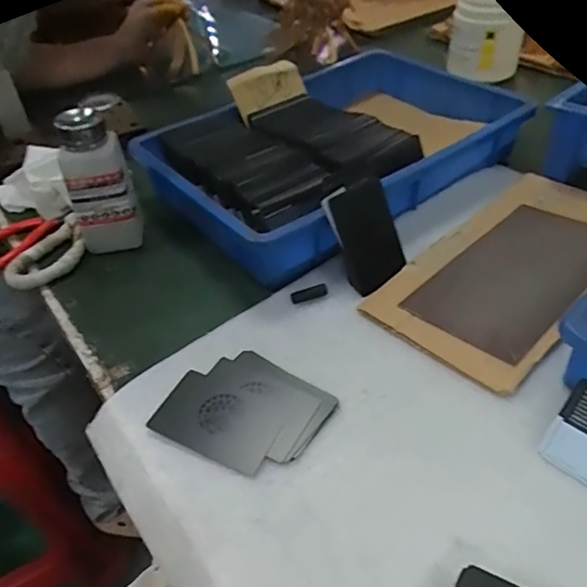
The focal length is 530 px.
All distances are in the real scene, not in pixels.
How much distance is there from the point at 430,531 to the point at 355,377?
0.383 feet

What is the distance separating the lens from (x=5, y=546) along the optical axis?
1.015 meters

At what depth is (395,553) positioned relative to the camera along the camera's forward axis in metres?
0.286

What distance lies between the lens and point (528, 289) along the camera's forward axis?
1.357 feet

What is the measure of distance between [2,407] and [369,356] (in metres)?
0.559

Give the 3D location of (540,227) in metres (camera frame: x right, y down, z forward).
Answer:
(0.223, -0.060, 0.476)

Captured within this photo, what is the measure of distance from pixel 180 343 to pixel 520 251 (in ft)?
0.958

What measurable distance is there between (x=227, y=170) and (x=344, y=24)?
487 millimetres

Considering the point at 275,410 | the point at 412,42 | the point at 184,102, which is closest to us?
the point at 275,410

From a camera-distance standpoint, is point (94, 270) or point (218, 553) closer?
point (218, 553)

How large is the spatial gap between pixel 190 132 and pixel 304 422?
1.066 ft

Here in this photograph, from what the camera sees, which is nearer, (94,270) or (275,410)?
(275,410)

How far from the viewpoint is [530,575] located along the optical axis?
0.275 meters

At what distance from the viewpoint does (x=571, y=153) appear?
0.503 metres

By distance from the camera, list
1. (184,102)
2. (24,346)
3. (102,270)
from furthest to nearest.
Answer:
(184,102) > (24,346) > (102,270)

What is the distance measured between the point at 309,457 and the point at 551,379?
0.573 ft

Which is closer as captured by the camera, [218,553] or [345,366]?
[218,553]

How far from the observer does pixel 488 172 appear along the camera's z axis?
1.805 feet

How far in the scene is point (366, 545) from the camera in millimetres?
289

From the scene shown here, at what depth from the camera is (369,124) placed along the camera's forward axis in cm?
53.3

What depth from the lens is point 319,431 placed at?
0.346 m

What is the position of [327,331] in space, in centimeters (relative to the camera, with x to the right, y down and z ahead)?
(2.6, 3.0, 41.0)

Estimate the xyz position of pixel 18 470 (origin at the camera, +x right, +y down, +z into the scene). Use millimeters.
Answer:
(-391, 252, 748)
